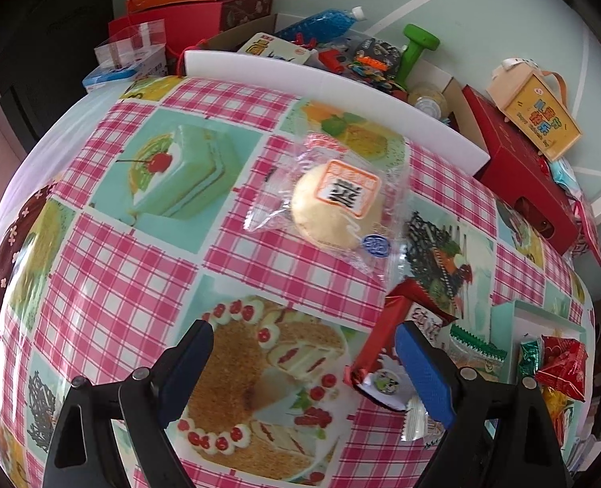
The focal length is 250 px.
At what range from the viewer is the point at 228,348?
5.16 inches

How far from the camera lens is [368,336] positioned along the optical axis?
150 mm

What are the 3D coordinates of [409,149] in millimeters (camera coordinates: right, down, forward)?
(109, -97, 218)

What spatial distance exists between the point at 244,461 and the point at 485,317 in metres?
0.230

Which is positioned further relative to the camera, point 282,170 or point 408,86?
point 408,86

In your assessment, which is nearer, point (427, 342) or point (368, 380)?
point (427, 342)

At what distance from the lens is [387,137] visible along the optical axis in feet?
0.715

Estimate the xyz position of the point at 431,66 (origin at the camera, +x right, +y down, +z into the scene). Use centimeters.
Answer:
(27.9, -38.6, 36.8)

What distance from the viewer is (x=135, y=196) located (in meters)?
0.156

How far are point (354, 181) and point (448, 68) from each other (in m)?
0.511

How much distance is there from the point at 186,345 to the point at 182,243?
0.278 feet

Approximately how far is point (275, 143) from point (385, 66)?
33.1 cm

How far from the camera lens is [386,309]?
14.6 centimetres

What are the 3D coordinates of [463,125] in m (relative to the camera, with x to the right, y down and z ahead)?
(0.268, -0.201, 0.306)

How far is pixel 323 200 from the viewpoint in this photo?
0.130 metres

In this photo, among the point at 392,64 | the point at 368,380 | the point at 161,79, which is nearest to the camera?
the point at 368,380

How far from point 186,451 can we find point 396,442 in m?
0.141

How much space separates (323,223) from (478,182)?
0.754 ft

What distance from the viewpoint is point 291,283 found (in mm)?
156

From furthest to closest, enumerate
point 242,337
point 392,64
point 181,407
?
point 392,64 > point 242,337 > point 181,407

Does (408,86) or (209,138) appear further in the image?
(408,86)

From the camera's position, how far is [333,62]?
1.046ft

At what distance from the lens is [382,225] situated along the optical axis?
0.439 feet
